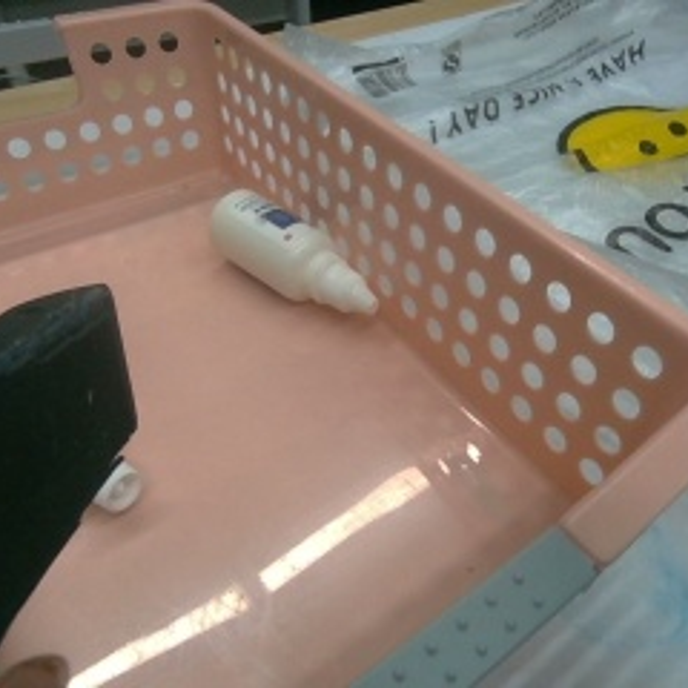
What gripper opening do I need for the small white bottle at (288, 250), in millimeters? 29 mm
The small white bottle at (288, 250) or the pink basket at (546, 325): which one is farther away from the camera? the small white bottle
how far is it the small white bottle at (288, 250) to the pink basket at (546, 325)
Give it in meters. 0.112 m
